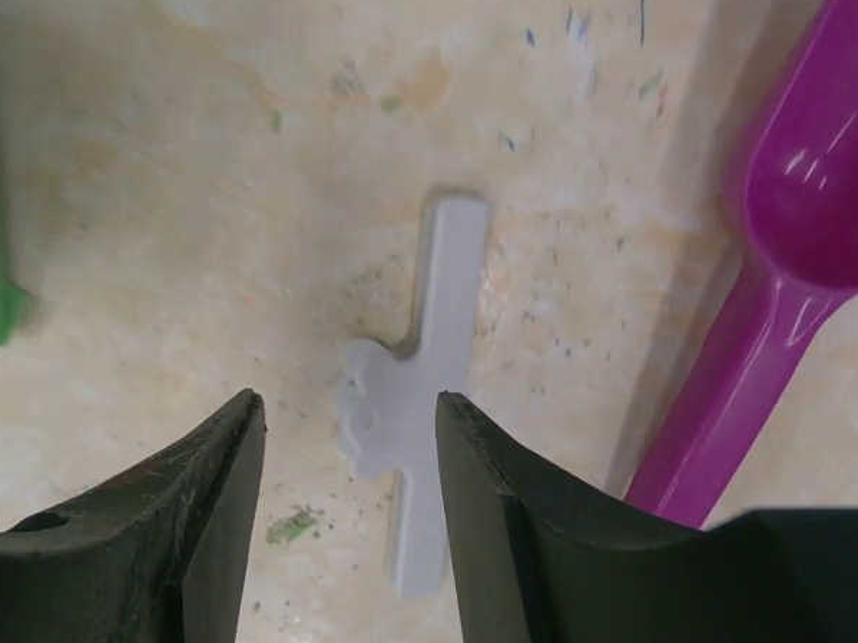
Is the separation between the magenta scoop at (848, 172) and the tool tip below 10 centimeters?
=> No
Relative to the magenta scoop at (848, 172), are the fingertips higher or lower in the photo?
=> Lower
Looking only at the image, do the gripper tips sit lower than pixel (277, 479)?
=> No
